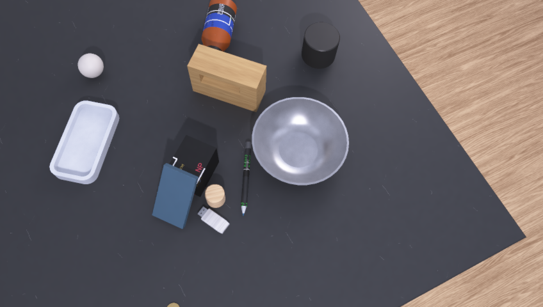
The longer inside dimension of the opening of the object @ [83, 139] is 119mm.
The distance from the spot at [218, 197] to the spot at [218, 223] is 39mm.
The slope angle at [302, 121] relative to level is 39 degrees.
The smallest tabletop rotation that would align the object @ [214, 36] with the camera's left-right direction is 83 degrees.
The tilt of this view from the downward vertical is 23 degrees.
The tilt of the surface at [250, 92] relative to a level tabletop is 90 degrees.
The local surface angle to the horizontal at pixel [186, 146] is 0 degrees.
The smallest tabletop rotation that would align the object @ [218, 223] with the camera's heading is 59 degrees.
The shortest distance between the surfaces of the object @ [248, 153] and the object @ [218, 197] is 24mm.
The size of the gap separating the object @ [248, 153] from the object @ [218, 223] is 23mm.
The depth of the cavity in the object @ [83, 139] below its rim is 11mm.
